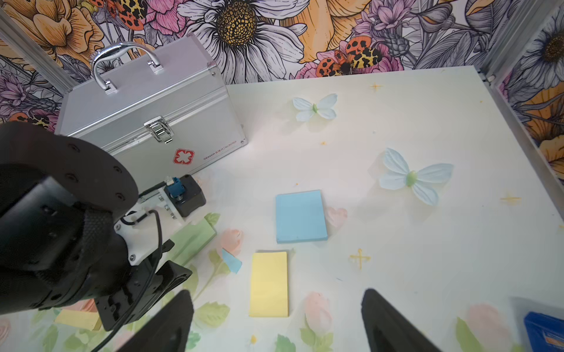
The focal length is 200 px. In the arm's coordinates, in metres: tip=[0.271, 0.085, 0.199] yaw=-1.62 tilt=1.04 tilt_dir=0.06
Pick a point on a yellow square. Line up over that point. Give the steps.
Yellow square: at (269, 276)
Spot straight below the gripper: (305, 311)
Error right in the picture ~ -0.049 m
Error up in the picture ~ 0.040 m
Picture right, in the arm's axes = (cos(yaw), sin(yaw)) = (cos(-1.62), sin(-1.62)) = (-0.049, -0.999)
Picture up, in the arm's axes = (-sin(yaw), cos(yaw)) = (0.999, -0.049)
Move = error right * picture right + error up * picture up = -0.049 * (-0.049, -0.999) + 0.040 * (0.999, -0.049) = (0.042, 0.047) m
Goal = tip + move = (0.271, 0.085) + (0.042, 0.047) = (0.313, 0.132) m
Distance to move = sqrt(0.042**2 + 0.047**2) = 0.063 m
Already lined up (within 0.02 m)? 0.063 >= 0.02, so no
